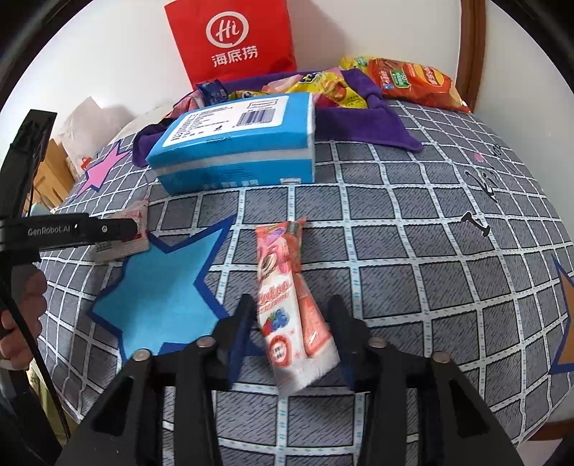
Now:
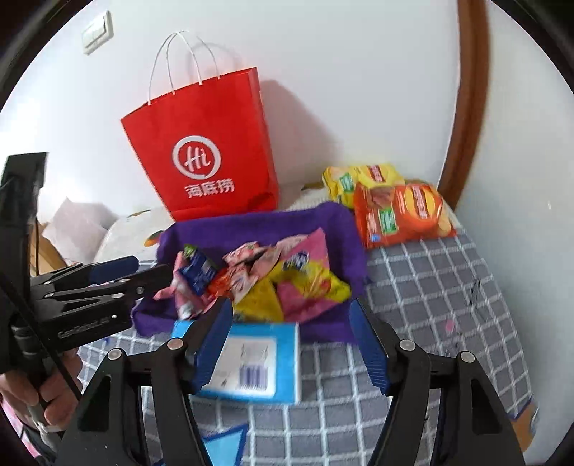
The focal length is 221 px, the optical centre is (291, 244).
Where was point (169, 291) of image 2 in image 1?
[182, 105]
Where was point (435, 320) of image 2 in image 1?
[463, 148]
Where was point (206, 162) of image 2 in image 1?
[235, 32]
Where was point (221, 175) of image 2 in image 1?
[247, 43]
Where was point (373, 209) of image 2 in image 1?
[385, 69]
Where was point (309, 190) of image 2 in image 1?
hidden
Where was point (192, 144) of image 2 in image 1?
[225, 18]
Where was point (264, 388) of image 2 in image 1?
[268, 120]
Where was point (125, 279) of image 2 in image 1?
moved
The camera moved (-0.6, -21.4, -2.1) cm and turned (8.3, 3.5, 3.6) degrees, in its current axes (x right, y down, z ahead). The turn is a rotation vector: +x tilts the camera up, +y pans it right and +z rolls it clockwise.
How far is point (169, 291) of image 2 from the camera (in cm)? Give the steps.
Same point in image 1: (182, 105)
Lens distortion: too large to triangulate
Estimated depth ≈ 27.3 cm
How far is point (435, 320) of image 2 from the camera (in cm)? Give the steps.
Same point in image 1: (463, 148)
Lens distortion: too large to triangulate
Estimated depth ≈ 25.3 cm
